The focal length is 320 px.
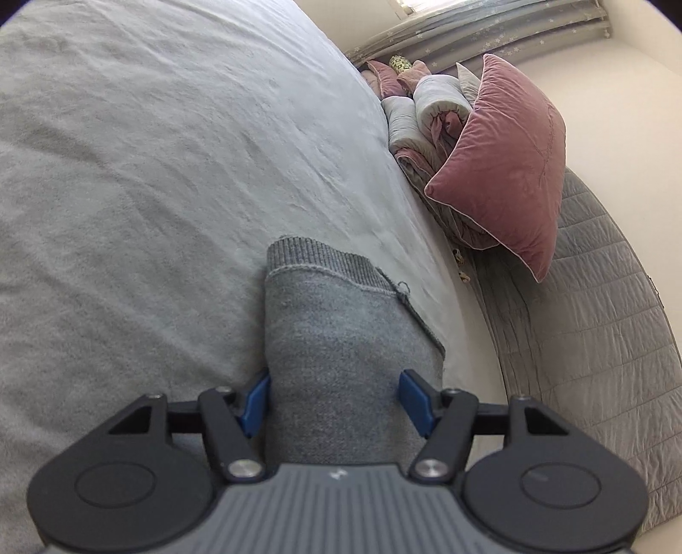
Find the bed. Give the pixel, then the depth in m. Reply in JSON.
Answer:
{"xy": [149, 191], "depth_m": 0.118}

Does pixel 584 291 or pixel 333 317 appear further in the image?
pixel 584 291

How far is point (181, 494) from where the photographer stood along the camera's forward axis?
4.8 centimetres

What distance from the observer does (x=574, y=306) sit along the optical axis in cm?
76.8

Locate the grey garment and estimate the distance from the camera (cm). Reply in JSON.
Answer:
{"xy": [341, 341], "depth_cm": 13.2}

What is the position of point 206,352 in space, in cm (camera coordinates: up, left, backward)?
(-2.1, 5.3, -11.9)

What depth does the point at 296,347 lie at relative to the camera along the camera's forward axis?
127mm

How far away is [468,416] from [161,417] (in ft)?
0.299

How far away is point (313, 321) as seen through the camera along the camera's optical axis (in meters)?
0.136

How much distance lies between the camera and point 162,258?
0.116 metres

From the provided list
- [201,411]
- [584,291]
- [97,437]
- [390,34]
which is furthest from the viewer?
[390,34]

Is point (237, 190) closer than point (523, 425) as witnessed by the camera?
No

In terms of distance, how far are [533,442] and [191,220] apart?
0.515 feet

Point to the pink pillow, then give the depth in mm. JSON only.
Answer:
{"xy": [507, 157], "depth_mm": 630}

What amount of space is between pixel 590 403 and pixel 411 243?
67.3 centimetres

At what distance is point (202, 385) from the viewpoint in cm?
11.1

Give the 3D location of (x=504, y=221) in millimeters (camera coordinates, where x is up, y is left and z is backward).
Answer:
(187, -397, -674)

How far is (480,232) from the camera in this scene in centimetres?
93.0

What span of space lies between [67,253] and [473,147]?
784 millimetres

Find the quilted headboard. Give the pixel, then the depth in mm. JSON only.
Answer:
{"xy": [597, 320], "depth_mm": 716}

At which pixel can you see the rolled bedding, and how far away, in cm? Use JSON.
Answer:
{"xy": [426, 111], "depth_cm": 73.6}

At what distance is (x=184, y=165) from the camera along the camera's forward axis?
0.465ft
